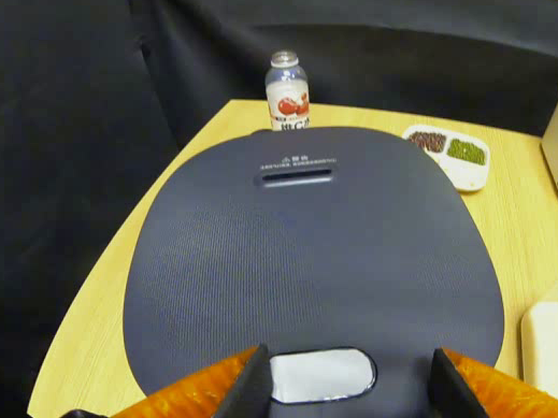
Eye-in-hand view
[request] Which sits in front relative to the camera, the bottle at (x=286, y=91) or the spot at (x=320, y=375)?
[reply] spot at (x=320, y=375)
[request] How far does pixel (x=156, y=337) lie from the point of view of this shot (inches)? Round it. Digits only.
[reply] 6
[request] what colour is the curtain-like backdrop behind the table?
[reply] The backdrop is black.
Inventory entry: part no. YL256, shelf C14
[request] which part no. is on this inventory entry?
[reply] Part no. YL256
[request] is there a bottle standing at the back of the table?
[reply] Yes, there's a bottle standing at the back.
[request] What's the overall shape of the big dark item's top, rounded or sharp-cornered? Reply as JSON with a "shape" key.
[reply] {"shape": "rounded"}
[request] Compared with the spot at (x=312, y=253), is pixel (x=274, y=193) closer to the camera?
[reply] No.
